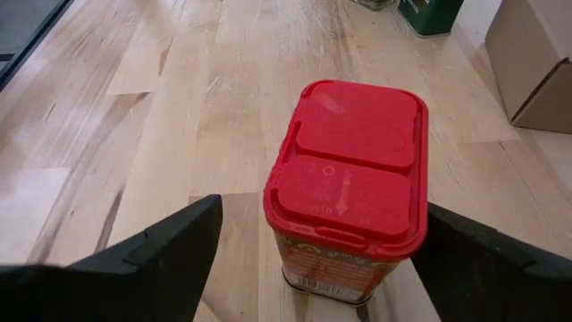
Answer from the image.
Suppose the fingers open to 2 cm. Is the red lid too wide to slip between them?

yes

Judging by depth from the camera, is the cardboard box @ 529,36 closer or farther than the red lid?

farther

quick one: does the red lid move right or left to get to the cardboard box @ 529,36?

right

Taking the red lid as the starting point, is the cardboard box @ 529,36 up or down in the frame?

up

